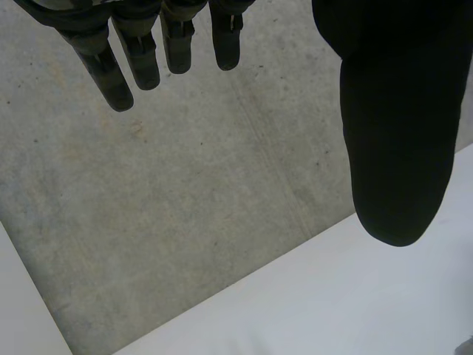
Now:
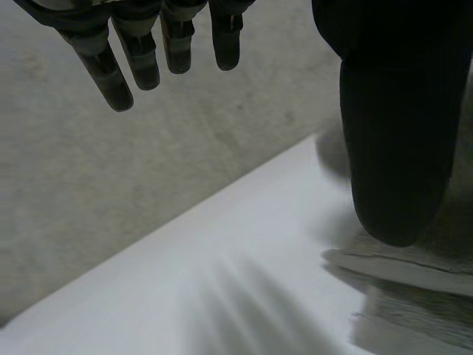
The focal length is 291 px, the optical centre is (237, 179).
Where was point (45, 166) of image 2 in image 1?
[136, 218]
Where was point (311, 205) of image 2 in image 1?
[420, 280]
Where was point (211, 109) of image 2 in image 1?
[289, 166]
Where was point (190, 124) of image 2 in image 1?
[269, 180]
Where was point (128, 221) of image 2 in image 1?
[205, 274]
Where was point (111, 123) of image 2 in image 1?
[196, 179]
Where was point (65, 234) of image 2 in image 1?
[147, 284]
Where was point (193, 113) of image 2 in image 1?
[272, 170]
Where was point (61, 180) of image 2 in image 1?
[149, 231]
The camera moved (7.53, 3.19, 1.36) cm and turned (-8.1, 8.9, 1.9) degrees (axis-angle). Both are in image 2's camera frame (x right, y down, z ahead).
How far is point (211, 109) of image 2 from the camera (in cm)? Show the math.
In image 1: (289, 166)
Lens distortion: small
Without the rotation = (289, 166) rotated by (8.1, -8.9, -1.9) degrees = (243, 124)
Disparity in x = 243 - 211 = 32 px
Pixels from centre = 243 - 237 = 6 px
Depth = (focal length × move right - pixels from centre × move ahead) / disparity = (291 × 7.53 - 6 × 1.36) / 32 = (2191.23 - 8.16) / 32 = 2183.07 / 32 = 68.2 cm
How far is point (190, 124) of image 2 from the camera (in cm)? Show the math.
In image 1: (269, 180)
Lens distortion: small
Without the rotation = (269, 180) rotated by (8.1, -8.9, -1.9) degrees = (223, 138)
Disparity in x = 223 - 190 = 33 px
Pixels from centre = 223 - 237 = -14 px
Depth = (focal length × move right - pixels from centre × move ahead) / disparity = (291 × 7.53 - (-14) × 1.36) / 33 = (2191.23 - (-19.04)) / 33 = 2210.27 / 33 = 67.0 cm
